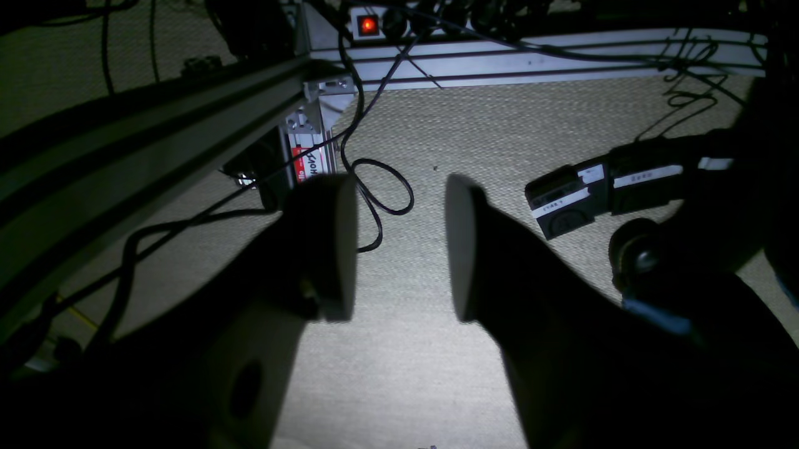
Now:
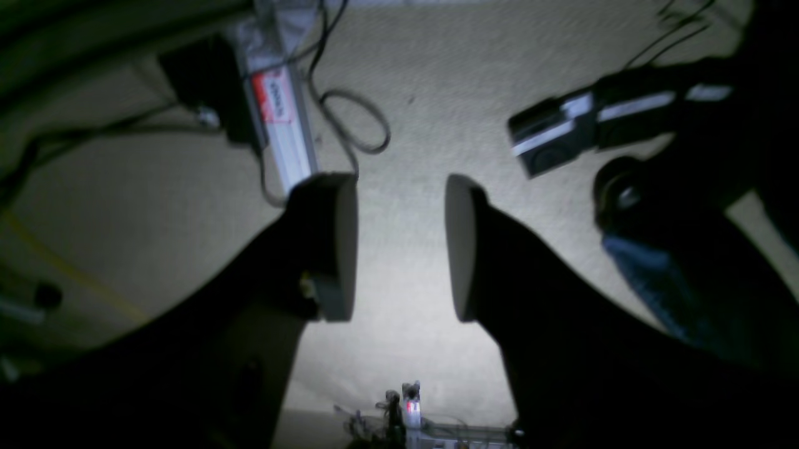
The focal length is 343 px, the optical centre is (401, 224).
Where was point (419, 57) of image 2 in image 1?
[443, 130]
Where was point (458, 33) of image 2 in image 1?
[480, 110]
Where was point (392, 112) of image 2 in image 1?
[418, 177]
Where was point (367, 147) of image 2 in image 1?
[392, 208]
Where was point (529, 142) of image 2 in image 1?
[547, 206]
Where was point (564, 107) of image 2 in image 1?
[580, 174]
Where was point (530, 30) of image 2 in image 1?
[545, 108]
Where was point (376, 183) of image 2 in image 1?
[399, 242]
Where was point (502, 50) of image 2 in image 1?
[520, 125]
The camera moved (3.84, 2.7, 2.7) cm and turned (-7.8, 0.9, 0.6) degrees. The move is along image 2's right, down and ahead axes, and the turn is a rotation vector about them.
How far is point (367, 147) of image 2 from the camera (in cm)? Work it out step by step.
Match in image 1: (392, 208)
Lens distortion: small
Without the rotation = (392, 208) rotated by (7.8, -0.9, -0.6) degrees = (386, 161)
Shift in x = 386 - 367 = 19 px
Pixels from centre = 386 - 401 = -15 px
Depth = (focal length · move right - pixels from centre · move ahead) / shift = (343 · 3.84 - (-15) · 2.7) / 19 = (1317.12 - (-40.5)) / 19 = 1357.62 / 19 = 71.5 cm
